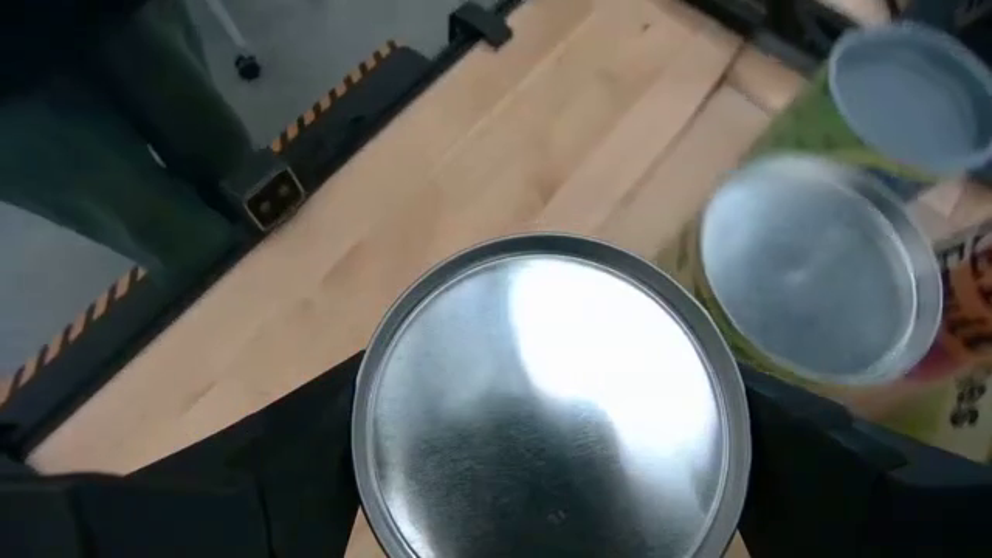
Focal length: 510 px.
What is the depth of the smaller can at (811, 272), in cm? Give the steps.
Physical size ≈ 6.9 cm
Opposite edges: (728, 181), (904, 373)
Apparent size = √((904 - 728)² + (373 - 181)²) = 260 px
Distance from the camera = focal length × physical size / apparent size = 510 × 6.9 / 260 = 13.5 cm
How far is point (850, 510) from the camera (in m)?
0.066
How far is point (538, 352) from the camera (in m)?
0.090
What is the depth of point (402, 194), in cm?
41.3
